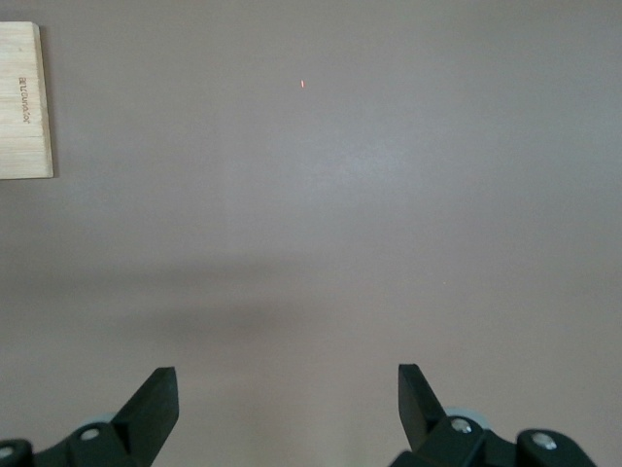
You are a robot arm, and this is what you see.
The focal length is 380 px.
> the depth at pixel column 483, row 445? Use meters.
0.098 meters
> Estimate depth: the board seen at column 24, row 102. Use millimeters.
588 millimeters
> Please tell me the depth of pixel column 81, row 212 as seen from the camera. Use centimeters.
61.8 centimeters
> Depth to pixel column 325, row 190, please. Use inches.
24.7 inches
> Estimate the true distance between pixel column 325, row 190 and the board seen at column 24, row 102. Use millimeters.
495 millimeters
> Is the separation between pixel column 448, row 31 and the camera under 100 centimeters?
yes
